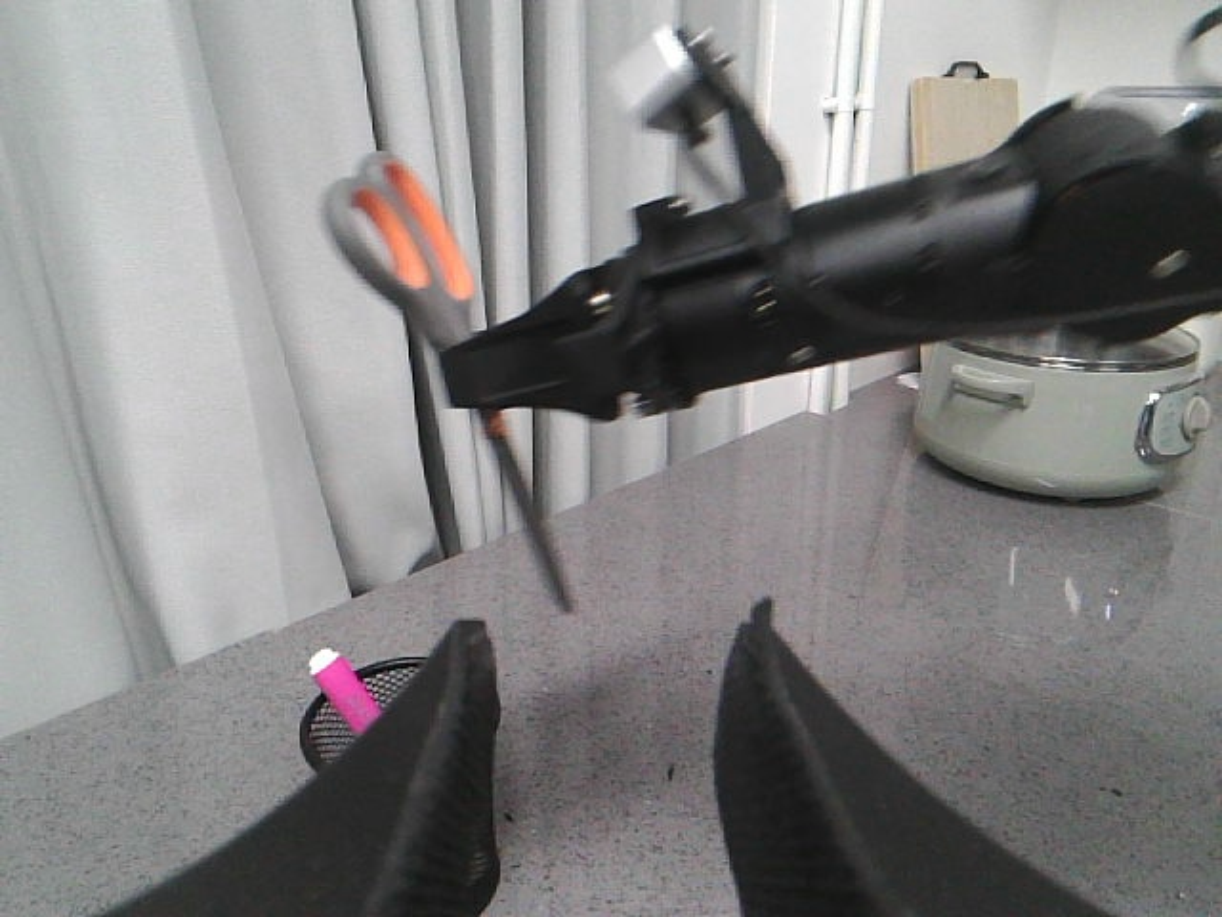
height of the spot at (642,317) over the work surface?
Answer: 29.6 centimeters.
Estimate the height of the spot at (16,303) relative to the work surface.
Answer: 24.8 centimeters.
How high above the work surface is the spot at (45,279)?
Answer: 25.6 centimeters.
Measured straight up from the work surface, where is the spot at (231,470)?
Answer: 12.7 centimeters.
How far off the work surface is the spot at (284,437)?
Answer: 13.8 centimeters.
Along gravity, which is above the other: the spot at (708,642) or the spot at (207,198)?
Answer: The spot at (207,198).
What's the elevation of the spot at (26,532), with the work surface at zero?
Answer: 12.3 centimeters.
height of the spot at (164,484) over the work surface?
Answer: 12.6 centimeters.
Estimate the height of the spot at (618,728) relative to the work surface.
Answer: 0.0 centimeters.
